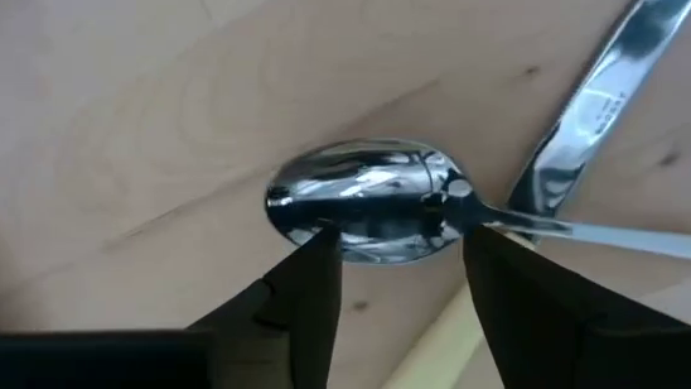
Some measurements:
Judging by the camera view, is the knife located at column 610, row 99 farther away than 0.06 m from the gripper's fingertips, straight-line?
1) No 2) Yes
2
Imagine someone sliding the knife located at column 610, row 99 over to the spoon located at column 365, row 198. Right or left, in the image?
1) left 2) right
1
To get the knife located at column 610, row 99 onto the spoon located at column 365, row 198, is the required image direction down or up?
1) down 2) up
1
